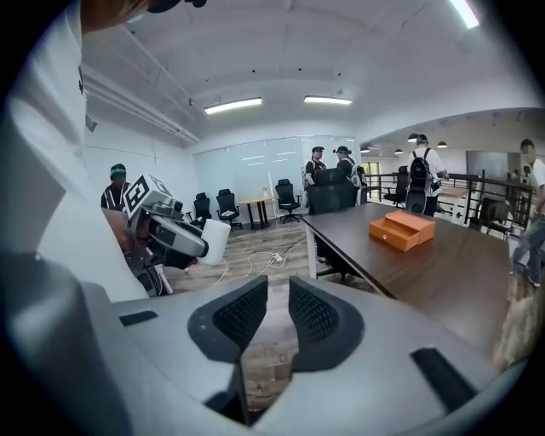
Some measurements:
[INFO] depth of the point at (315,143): 3.84m
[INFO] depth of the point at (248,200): 3.86m
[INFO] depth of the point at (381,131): 2.89m
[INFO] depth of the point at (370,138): 3.41m
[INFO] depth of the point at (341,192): 1.28m
